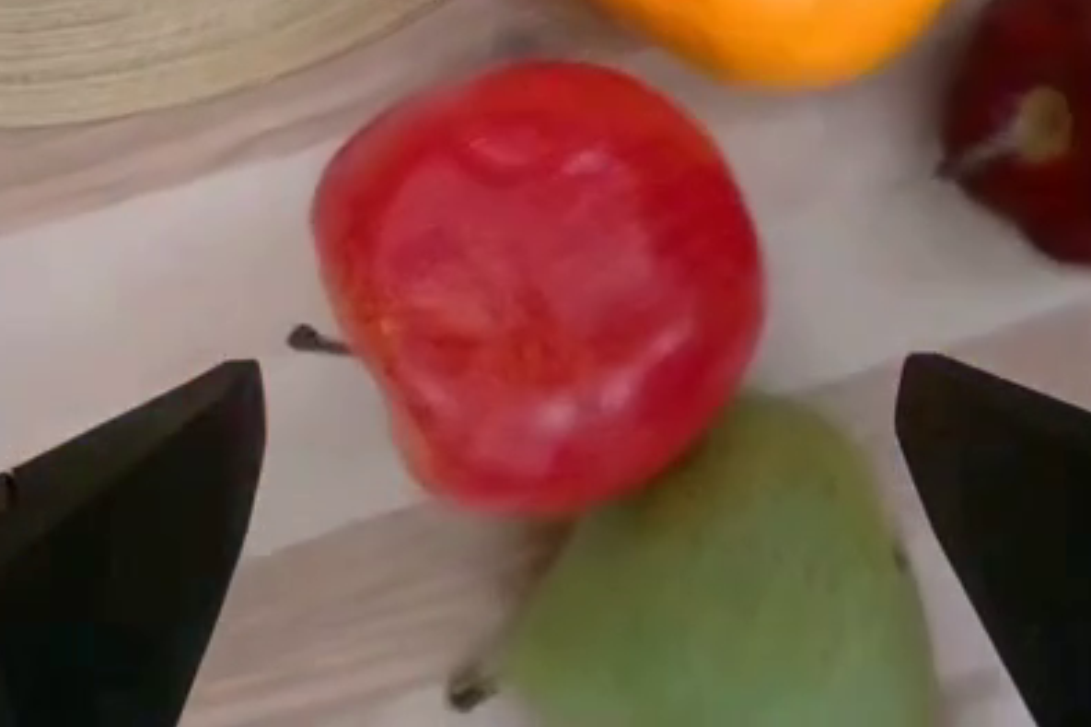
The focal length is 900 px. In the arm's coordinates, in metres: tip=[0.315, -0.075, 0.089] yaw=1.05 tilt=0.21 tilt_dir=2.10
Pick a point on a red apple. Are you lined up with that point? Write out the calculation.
Red apple: at (537, 230)
Spot straight below the gripper: (555, 354)
Error right in the picture ≈ -0.003 m
Error up in the picture ≈ 0.017 m
Picture right, in the arm's axes = (cos(yaw), sin(yaw)) = (cos(1.05), sin(1.05)) = (0.498, 0.867)
Picture up, in the arm's axes = (-sin(yaw), cos(yaw)) = (-0.867, 0.498)
Move = error right · picture right + error up · picture up = -0.003 · (0.498, 0.867) + 0.017 · (-0.867, 0.498) = (-0.016, 0.006) m
Target = tip + move = (0.315, -0.075) + (-0.016, 0.006) = (0.299, -0.069) m
Length of the move = √((-0.016)² + 0.006²) = 0.017 m
Lined up (within 0.02 m)? 0.017 < 0.02, so yes
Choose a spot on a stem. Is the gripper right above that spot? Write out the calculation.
Stem: at (316, 344)
Spot straight below the gripper: (555, 354)
Error right in the picture ≈ -0.043 m
Error up in the picture ≈ -0.020 m
Picture right, in the arm's axes = (cos(yaw), sin(yaw)) = (cos(1.05), sin(1.05)) = (0.498, 0.867)
Picture up, in the arm's axes = (-sin(yaw), cos(yaw)) = (-0.867, 0.498)
Move = error right · picture right + error up · picture up = -0.043 · (0.498, 0.867) + (-0.020) · (-0.867, 0.498) = (-0.004, -0.047) m
Target = tip + move = (0.315, -0.075) + (-0.004, -0.047) = (0.311, -0.122) m
Length of the move = √((-0.004)² + (-0.047)²) = 0.047 m
Lined up (within 0.02 m)? 0.047 ≥ 0.02, so no
